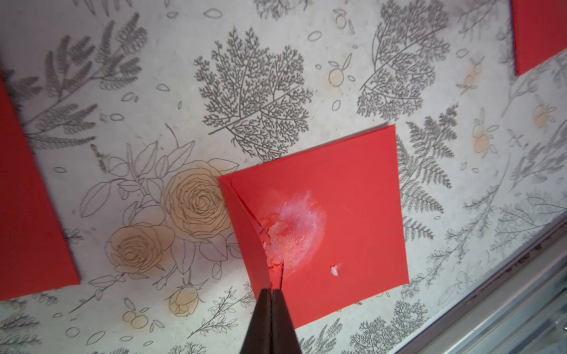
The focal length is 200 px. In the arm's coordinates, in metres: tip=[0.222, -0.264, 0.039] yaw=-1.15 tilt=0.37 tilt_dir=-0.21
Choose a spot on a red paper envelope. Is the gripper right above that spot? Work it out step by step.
Red paper envelope: pixel (314, 205)
Spot straight below the gripper: (267, 266)
Offset right in the image ≈ 0.030 m
Offset up in the image ≈ 0.032 m
Image right, in the arm's axes = (cos(yaw), sin(yaw)) = (cos(-1.15), sin(-1.15)) = (0.408, -0.913)
Image up, in the arm's axes = (-sin(yaw), cos(yaw)) = (0.913, 0.408)
Move = offset right × image right + offset up × image up = 0.030 × (0.408, -0.913) + 0.032 × (0.913, 0.408) = (0.041, -0.014) m
New position = tip + move = (0.222, -0.264) + (0.041, -0.014) = (0.263, -0.278) m
Distance to move = √(0.041² + (-0.014)²) = 0.043 m
Lined up (within 0.02 m)? 0.043 ≥ 0.02, so no
